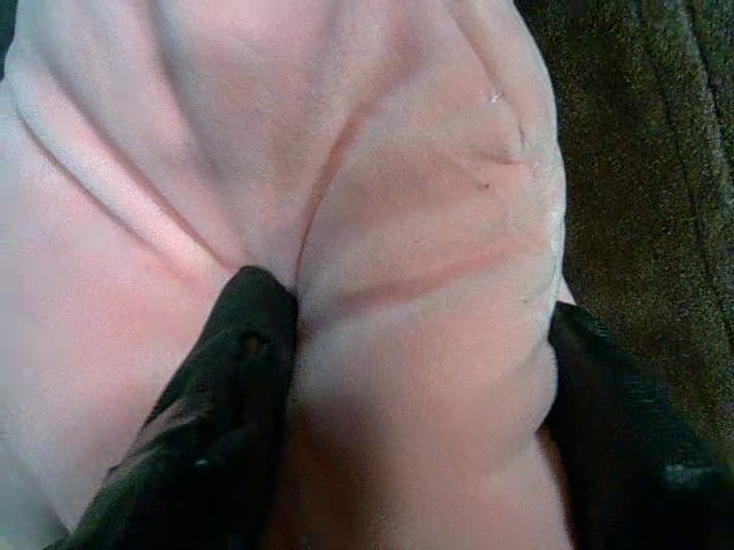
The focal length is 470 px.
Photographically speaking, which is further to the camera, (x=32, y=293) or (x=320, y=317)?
(x=32, y=293)

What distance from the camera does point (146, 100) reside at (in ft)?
0.289

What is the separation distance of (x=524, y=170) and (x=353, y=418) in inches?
1.81

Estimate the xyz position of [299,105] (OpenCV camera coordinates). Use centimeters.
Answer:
(-1.1, -2.8, 7.8)

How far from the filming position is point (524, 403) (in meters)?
0.068

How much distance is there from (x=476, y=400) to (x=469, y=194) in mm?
30

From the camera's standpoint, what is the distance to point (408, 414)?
65mm

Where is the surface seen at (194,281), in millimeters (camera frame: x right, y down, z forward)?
(-37, 2, 100)

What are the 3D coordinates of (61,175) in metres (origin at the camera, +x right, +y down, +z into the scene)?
(-0.068, -0.021, 0.103)

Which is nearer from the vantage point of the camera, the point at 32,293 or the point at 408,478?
the point at 408,478

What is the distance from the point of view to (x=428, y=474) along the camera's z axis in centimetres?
6.3

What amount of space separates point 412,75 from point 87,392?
0.085 metres

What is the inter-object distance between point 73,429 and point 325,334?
0.056 m

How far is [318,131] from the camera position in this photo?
79 millimetres

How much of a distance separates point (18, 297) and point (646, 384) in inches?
4.64

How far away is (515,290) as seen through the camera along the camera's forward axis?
71mm

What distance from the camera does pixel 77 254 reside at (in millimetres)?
100

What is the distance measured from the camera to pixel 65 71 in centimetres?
9.4

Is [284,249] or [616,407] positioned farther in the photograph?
[284,249]

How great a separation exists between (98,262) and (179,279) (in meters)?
0.018

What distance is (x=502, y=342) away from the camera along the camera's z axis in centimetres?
6.8
